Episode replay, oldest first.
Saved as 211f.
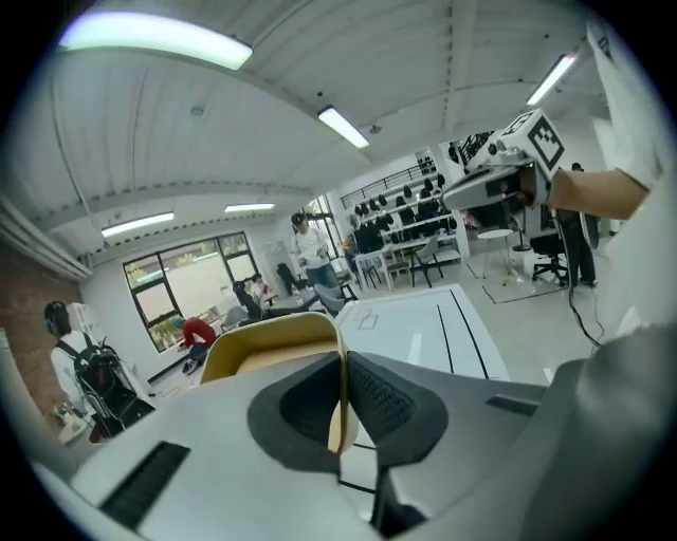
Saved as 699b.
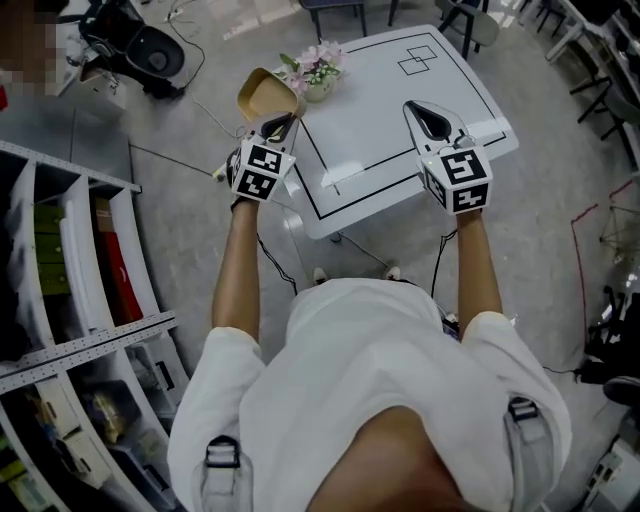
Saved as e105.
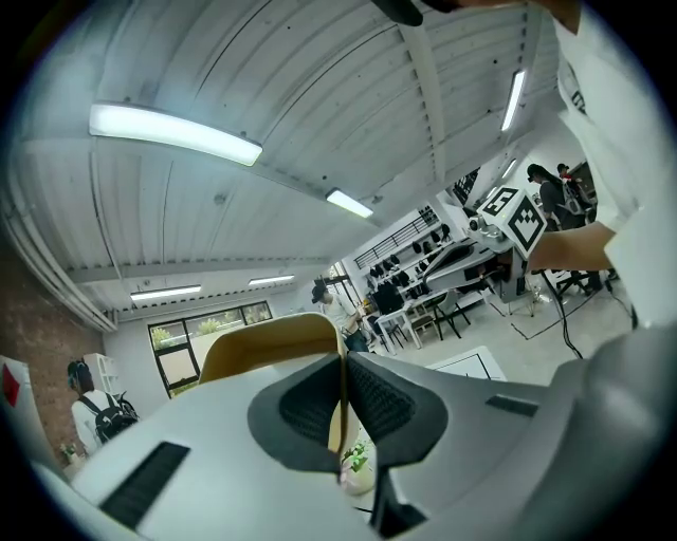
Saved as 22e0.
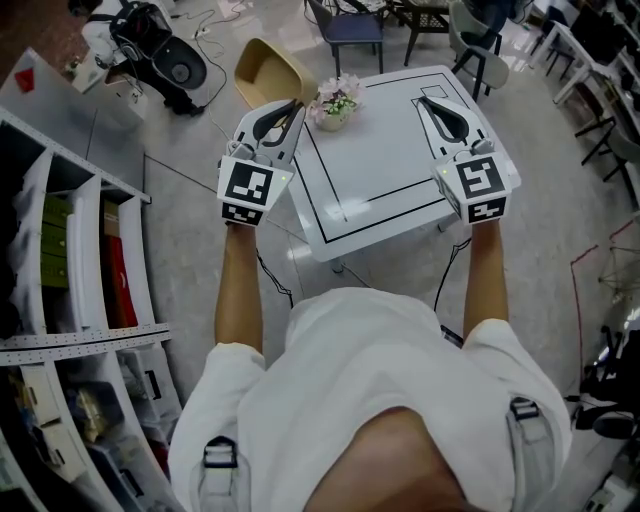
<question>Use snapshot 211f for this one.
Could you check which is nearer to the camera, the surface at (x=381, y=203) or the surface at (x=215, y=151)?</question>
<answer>The surface at (x=215, y=151).</answer>
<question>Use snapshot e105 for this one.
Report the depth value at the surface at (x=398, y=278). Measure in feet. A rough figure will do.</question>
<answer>About 11 ft.</answer>
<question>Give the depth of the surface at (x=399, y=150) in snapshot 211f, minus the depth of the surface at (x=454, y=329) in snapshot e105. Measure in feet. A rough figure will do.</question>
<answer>3 ft.</answer>
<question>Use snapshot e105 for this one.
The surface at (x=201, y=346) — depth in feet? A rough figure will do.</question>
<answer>About 10 ft.</answer>
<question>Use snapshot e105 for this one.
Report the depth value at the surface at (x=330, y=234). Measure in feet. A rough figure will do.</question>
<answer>About 12 ft.</answer>
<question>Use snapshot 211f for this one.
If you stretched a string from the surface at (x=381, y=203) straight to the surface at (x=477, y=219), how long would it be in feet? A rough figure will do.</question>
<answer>About 11 ft.</answer>
